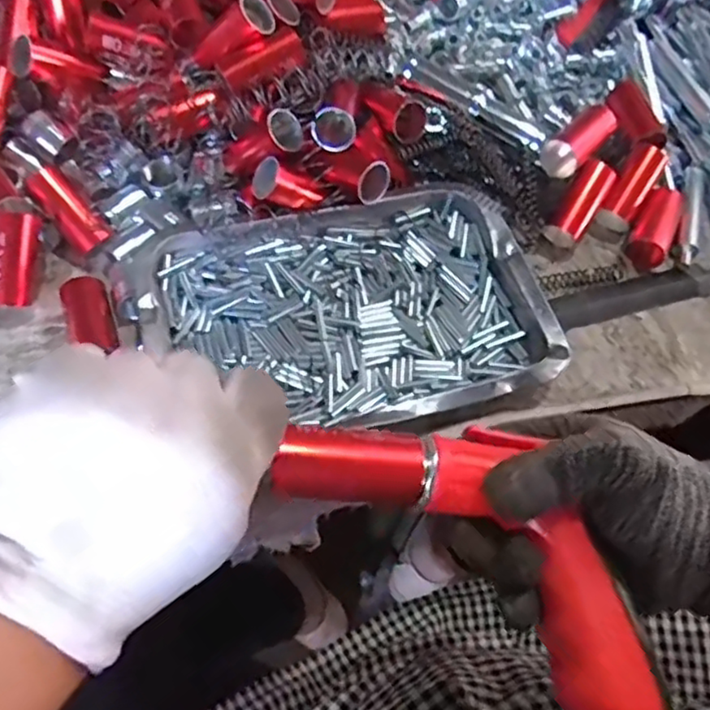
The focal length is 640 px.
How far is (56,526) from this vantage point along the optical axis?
0.658 feet

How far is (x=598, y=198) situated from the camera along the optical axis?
479mm

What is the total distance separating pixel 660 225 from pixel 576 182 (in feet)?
0.243

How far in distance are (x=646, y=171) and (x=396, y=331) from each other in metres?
0.234

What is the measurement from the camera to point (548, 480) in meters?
0.241

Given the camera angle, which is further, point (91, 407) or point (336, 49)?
point (336, 49)

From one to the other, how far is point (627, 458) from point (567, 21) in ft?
1.618

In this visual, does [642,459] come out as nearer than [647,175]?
Yes

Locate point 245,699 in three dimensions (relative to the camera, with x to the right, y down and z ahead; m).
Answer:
(-0.081, 0.254, 0.472)

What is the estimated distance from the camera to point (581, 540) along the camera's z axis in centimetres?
25.6

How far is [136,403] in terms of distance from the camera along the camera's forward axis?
0.203 metres

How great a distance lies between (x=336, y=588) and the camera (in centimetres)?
89.1

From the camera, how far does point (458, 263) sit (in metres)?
0.460

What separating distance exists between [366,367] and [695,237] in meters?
0.276

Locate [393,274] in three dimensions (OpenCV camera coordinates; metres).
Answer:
(0.027, -0.057, 0.455)

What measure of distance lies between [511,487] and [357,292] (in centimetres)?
23.0

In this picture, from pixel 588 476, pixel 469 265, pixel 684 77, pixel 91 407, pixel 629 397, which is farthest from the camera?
pixel 684 77

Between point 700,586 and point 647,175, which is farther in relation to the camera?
point 647,175

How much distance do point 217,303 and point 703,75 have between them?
44.2 cm

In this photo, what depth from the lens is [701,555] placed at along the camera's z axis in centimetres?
25.3

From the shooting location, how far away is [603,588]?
9.85 inches

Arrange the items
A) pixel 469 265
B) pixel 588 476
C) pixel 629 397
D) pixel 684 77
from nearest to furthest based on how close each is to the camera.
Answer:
pixel 588 476 → pixel 629 397 → pixel 469 265 → pixel 684 77

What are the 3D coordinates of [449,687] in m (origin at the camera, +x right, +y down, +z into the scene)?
(0.056, 0.198, 0.380)
